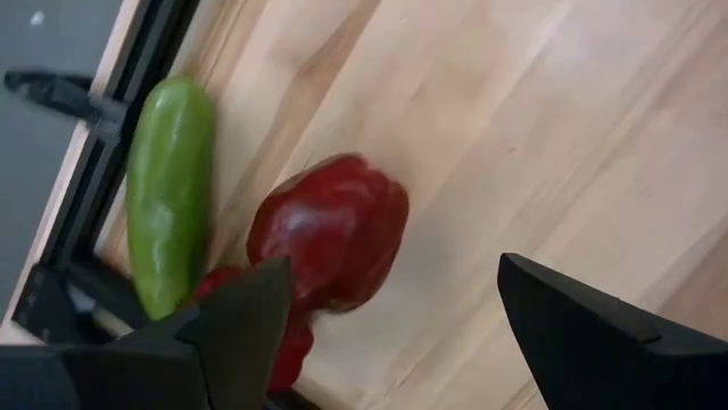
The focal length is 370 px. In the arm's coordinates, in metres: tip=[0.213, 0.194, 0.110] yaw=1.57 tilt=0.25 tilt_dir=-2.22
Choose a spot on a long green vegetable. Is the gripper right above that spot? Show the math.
Long green vegetable: pixel (168, 190)
Where the gripper would land: (423, 202)
Offset right in the image ≈ -0.143 m
Offset up in the image ≈ 0.010 m
Image right, in the arm's axes = (cos(yaw), sin(yaw)) = (cos(1.57), sin(1.57)) = (0.001, 1.000)
Image up, in the arm's axes = (-sin(yaw), cos(yaw)) = (-1.000, 0.001)
Move = offset right × image right + offset up × image up = -0.143 × (0.001, 1.000) + 0.010 × (-1.000, 0.001) = (-0.010, -0.143) m
New position = tip + move = (0.213, 0.194) + (-0.010, -0.143) = (0.203, 0.051) m
Distance to move = √((-0.010)² + (-0.143)²) = 0.143 m
Lined up (within 0.02 m)? 0.143 ≥ 0.02, so no
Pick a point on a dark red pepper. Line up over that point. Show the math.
Dark red pepper: pixel (331, 232)
Where the gripper would land: (423, 202)
Offset right in the image ≈ -0.037 m
Offset up in the image ≈ -0.003 m
Image right, in the arm's axes = (cos(yaw), sin(yaw)) = (cos(1.57), sin(1.57)) = (0.001, 1.000)
Image up, in the arm's axes = (-sin(yaw), cos(yaw)) = (-1.000, 0.001)
Move = offset right × image right + offset up × image up = -0.037 × (0.001, 1.000) + (-0.003) × (-1.000, 0.001) = (0.003, -0.037) m
New position = tip + move = (0.213, 0.194) + (0.003, -0.037) = (0.216, 0.157) m
Distance to move = √(0.003² + (-0.037)²) = 0.037 m
Lined up already (within 0.02 m)? 0.037 ≥ 0.02, so no
